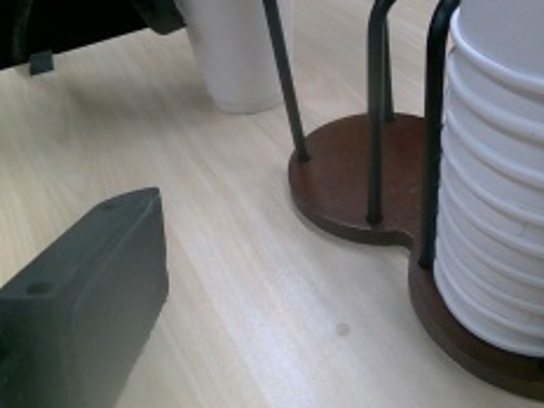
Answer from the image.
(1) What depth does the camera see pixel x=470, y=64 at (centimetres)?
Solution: 14.0 centimetres
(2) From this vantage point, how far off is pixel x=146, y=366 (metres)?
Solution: 0.223 metres
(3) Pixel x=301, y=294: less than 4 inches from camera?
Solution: nope
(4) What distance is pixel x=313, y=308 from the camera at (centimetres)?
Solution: 23.2 centimetres
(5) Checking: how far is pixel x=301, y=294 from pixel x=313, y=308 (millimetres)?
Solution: 10 millimetres
